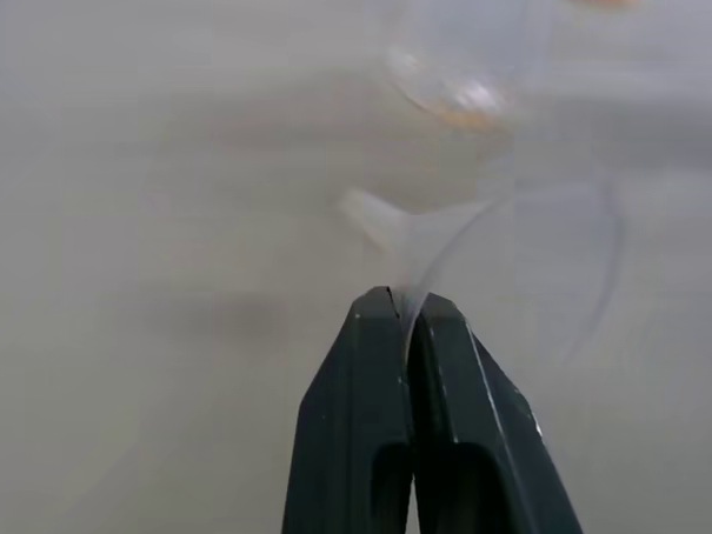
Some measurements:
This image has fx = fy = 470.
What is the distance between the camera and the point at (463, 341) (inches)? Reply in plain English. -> Along the camera's viewing axis, the point at (463, 341) is 2.8 in out.
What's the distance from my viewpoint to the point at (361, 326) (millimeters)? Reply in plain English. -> Looking through the camera, the point at (361, 326) is about 72 mm away.
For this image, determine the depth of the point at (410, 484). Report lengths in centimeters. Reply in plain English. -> The camera sees the point at (410, 484) at a depth of 6.0 cm.
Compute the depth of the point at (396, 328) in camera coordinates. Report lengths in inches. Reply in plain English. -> The point at (396, 328) has a depth from the camera of 2.8 in.
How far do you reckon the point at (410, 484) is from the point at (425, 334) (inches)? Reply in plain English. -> The distance from the point at (410, 484) to the point at (425, 334) is 0.9 in.
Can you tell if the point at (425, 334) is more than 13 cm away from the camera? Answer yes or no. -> No
